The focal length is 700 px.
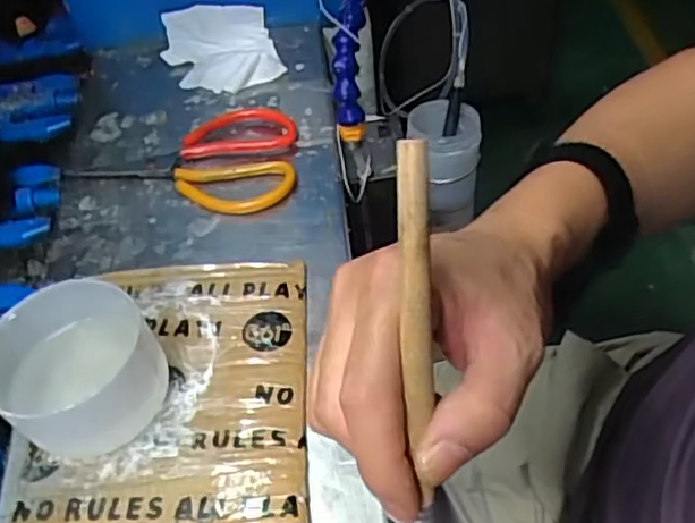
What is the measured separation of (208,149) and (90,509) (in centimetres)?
31.8

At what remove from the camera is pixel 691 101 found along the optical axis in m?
0.369

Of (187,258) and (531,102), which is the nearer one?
(187,258)

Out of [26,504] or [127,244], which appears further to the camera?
[127,244]

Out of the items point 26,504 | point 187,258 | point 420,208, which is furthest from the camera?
point 187,258

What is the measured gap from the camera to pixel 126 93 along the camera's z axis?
2.306ft

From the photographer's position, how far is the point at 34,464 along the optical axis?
0.455m

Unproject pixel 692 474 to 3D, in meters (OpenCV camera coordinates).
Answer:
(0.158, 0.098, 0.315)

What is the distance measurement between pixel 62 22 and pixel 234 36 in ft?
0.813

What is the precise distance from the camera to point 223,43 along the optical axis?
2.378 feet

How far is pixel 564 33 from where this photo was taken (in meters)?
1.551

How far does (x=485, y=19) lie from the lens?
1.363 m

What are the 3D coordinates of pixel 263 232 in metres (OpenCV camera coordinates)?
(-0.067, -0.024, 0.567)

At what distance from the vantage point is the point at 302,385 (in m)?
0.467

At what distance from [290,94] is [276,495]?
1.283 feet

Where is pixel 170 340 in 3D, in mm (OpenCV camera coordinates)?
(-123, 55, 500)

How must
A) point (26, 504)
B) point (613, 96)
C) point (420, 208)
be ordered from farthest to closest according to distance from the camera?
point (26, 504) → point (613, 96) → point (420, 208)

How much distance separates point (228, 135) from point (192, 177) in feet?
0.207

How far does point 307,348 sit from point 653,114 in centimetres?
27.0

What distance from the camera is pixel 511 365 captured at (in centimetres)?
24.1

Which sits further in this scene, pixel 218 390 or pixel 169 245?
pixel 169 245

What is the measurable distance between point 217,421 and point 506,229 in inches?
9.80

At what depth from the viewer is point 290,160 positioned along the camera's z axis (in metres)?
0.615
